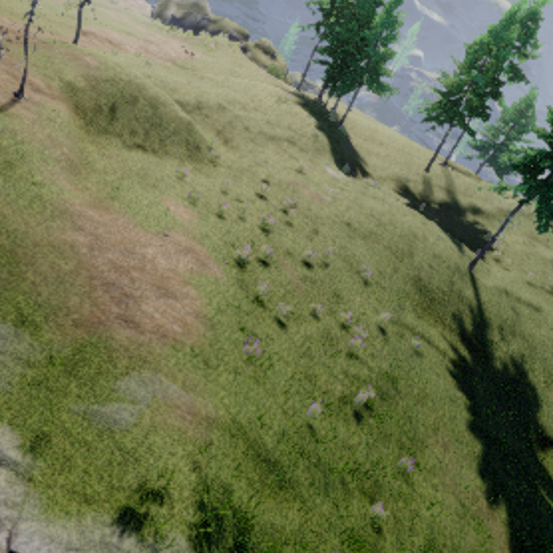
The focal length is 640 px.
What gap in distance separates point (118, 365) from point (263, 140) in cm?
2590

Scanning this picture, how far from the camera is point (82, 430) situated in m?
15.0

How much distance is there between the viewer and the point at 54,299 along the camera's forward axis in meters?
18.7

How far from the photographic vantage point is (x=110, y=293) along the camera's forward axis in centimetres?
1960

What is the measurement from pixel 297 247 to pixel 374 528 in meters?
13.9

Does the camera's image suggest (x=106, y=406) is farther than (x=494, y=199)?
No

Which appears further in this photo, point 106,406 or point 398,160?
point 398,160

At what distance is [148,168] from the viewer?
2963 centimetres

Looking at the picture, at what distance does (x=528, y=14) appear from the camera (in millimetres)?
51984

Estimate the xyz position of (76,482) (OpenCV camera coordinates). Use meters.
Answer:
(-4.55, 4.67, 13.74)

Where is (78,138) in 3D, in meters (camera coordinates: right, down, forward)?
(-9.08, -6.29, 27.92)

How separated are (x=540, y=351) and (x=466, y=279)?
5139mm

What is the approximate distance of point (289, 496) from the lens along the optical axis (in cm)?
1803

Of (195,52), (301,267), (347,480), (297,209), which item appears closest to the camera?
(347,480)

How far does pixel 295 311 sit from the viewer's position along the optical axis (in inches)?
1042

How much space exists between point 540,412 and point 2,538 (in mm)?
26647

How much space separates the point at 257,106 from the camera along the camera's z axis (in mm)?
44337

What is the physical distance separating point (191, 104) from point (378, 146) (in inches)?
814

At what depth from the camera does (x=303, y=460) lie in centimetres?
1952

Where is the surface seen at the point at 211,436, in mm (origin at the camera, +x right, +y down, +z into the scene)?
(-1783, 4214, 16594)

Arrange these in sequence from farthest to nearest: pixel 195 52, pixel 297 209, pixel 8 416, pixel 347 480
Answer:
pixel 195 52 → pixel 297 209 → pixel 347 480 → pixel 8 416

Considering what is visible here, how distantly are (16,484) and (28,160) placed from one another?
14.1m

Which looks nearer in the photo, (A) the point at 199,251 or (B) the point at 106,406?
(B) the point at 106,406
